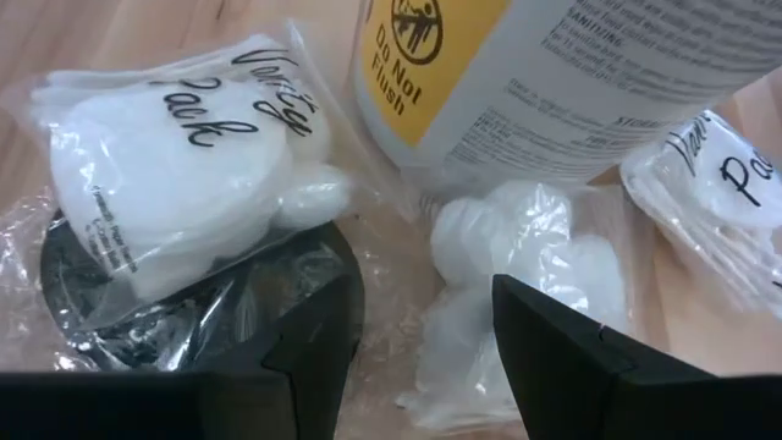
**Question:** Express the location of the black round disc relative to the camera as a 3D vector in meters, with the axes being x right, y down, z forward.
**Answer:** [-0.053, 0.026, 0.100]

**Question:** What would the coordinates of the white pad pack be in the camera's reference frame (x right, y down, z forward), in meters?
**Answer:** [-0.054, -0.007, 0.096]

